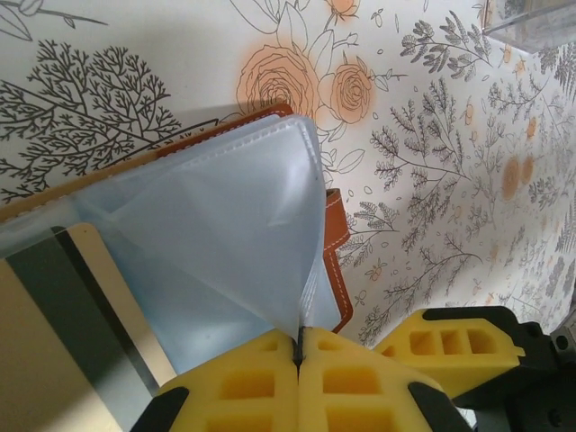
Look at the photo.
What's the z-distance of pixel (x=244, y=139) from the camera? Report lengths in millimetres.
about 117 millimetres
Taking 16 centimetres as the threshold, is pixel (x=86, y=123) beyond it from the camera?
nope
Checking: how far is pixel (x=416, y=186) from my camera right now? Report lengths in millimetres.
about 209 millimetres
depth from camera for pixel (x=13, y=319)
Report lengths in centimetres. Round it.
about 8 centimetres
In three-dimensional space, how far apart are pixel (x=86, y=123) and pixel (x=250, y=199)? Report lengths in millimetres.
about 53 millimetres
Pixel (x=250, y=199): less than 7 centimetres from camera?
nope
